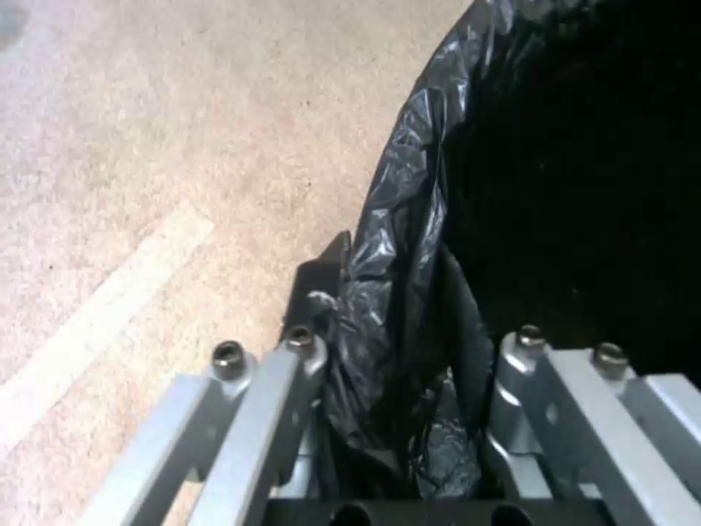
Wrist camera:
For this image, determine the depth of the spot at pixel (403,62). The estimated depth of the spot at pixel (403,62) from the camera is 41.0cm.
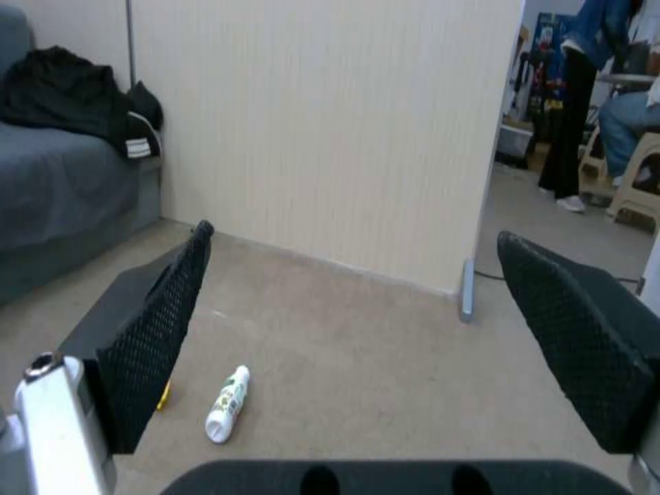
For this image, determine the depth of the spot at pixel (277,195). The estimated depth of the spot at pixel (277,195) from the camera is 123.0cm.
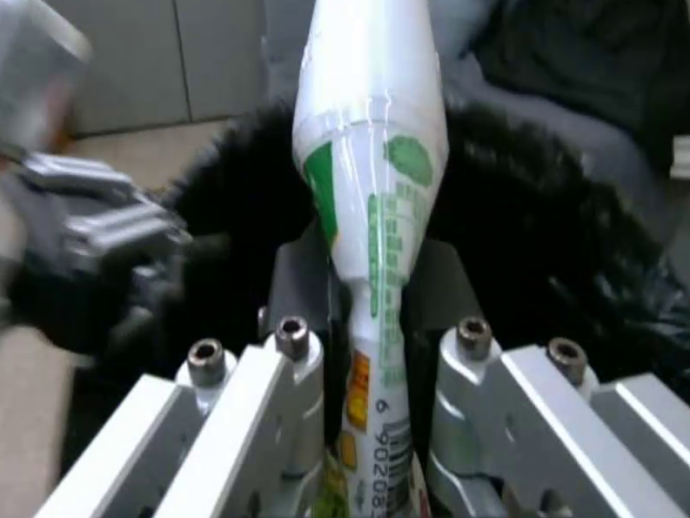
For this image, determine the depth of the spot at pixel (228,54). The estimated depth of the spot at pixel (228,54) from the camera is 180.8cm.
